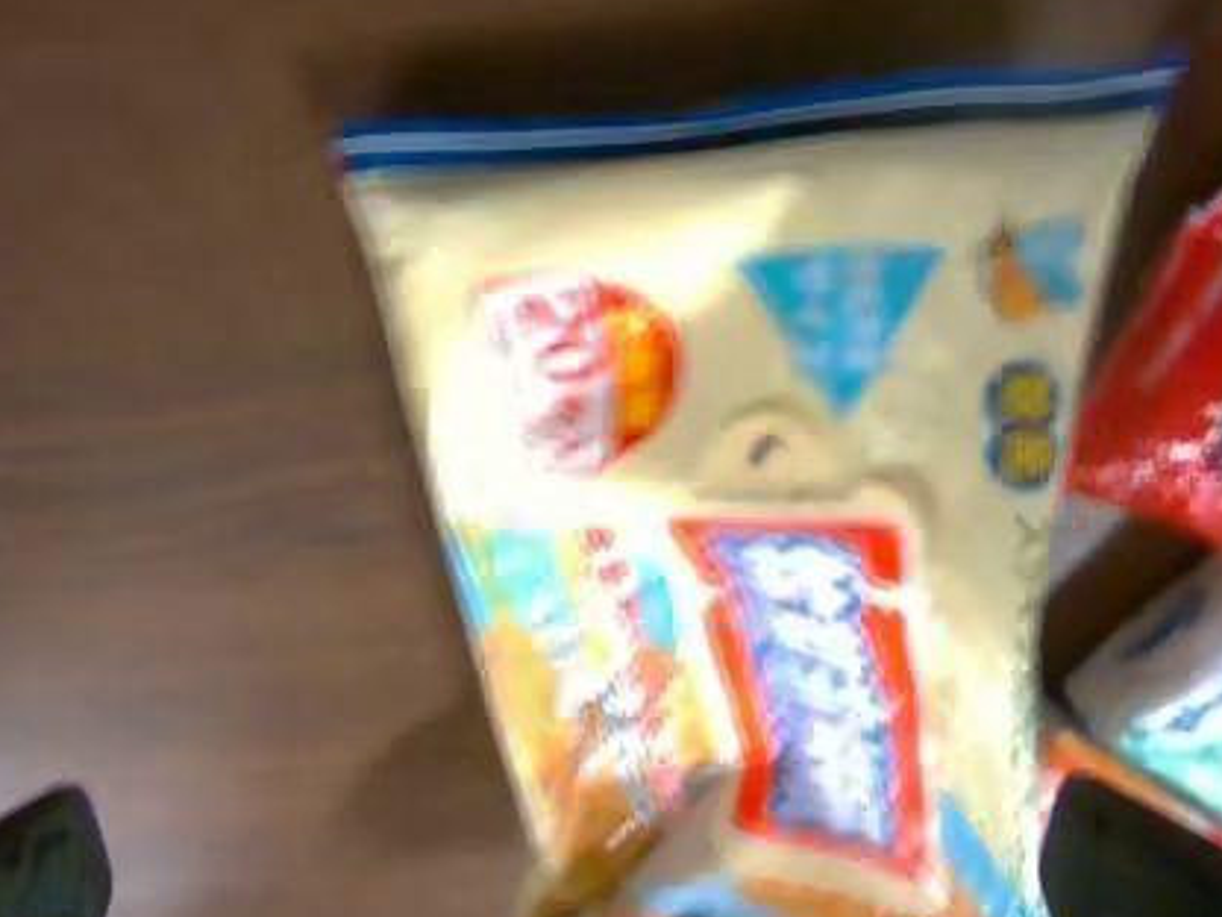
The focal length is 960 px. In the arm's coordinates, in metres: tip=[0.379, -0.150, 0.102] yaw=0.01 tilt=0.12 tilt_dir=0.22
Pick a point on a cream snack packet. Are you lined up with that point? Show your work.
Cream snack packet: at (738, 307)
Going straight down, the gripper lands at: (521, 463)
Error right in the image ≈ 0.037 m
Error up in the image ≈ 0.032 m
Image right, in the arm's axes = (cos(yaw), sin(yaw)) = (cos(0.01), sin(0.01)) = (1.000, 0.010)
Image up, in the arm's axes = (-sin(yaw), cos(yaw)) = (-0.010, 1.000)
Move = error right × image right + error up × image up = 0.037 × (1.000, 0.010) + 0.032 × (-0.010, 1.000) = (0.037, 0.032) m
Target = tip + move = (0.379, -0.150) + (0.037, 0.032) = (0.416, -0.118) m
Distance to move = √(0.037² + 0.032²) = 0.049 m
Lined up (within 0.02 m)? 0.049 ≥ 0.02, so no
